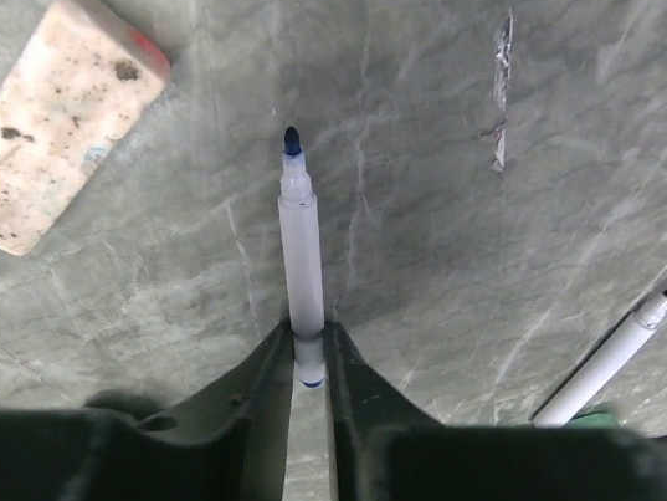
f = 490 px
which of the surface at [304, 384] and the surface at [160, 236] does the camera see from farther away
The surface at [304, 384], by depth.
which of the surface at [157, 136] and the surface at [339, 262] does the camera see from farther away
The surface at [339, 262], by depth.
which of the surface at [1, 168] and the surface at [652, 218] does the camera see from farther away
The surface at [652, 218], by depth.
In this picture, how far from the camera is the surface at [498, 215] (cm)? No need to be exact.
Depth: 13 cm.
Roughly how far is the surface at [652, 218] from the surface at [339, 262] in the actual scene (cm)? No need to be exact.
Close to 9 cm.
